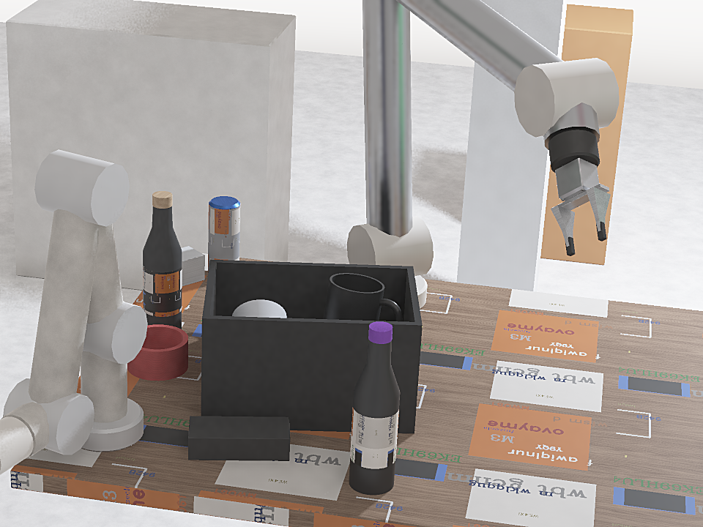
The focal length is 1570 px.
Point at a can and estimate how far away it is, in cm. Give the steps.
Position in the image: (223, 229)
Opposite edges: (208, 234), (239, 234)
Apparent span = 239 - 208 = 31 px
True span ≈ 5.3 cm
Depth = focal length × true span / apparent span = 1570 × 5.3 / 31 = 268.4 cm
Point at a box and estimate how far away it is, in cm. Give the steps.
Position in the image: (239, 438)
Opposite edges: (188, 437), (289, 439)
Apparent span = √((289 - 188)² + (439 - 437)²) = 101 px
True span ≈ 13.5 cm
Depth = focal length × true span / apparent span = 1570 × 13.5 / 101 = 209.9 cm
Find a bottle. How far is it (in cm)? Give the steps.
Position in the image: (162, 266)
Opposite edges: (162, 191), (162, 324)
Apparent span = 324 - 191 = 133 px
True span ≈ 21.1 cm
Depth = focal length × true span / apparent span = 1570 × 21.1 / 133 = 249.1 cm
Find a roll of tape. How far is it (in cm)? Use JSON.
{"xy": [161, 354], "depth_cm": 230.4}
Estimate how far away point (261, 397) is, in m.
2.18
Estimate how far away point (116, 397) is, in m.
2.12
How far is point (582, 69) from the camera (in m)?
2.16
